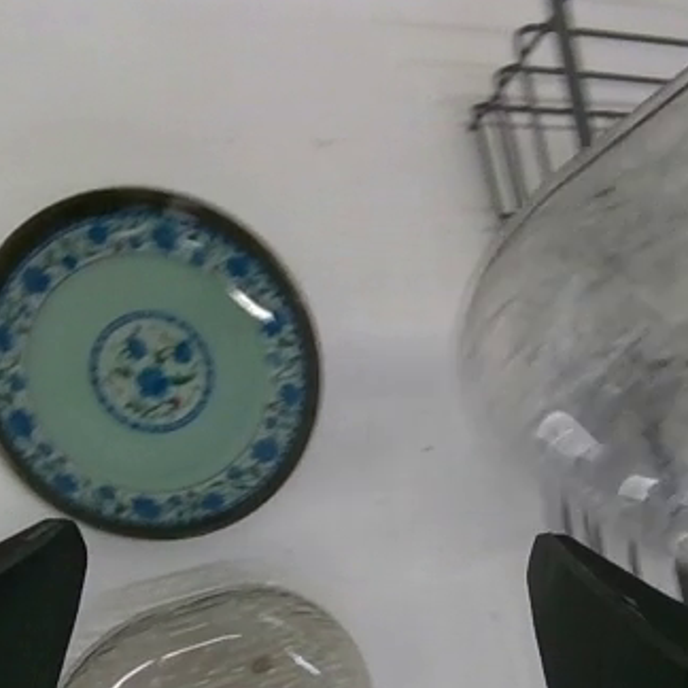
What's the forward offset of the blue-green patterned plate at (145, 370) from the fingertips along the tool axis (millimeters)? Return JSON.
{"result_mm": 171}
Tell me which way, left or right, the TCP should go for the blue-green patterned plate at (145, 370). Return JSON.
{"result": "left"}
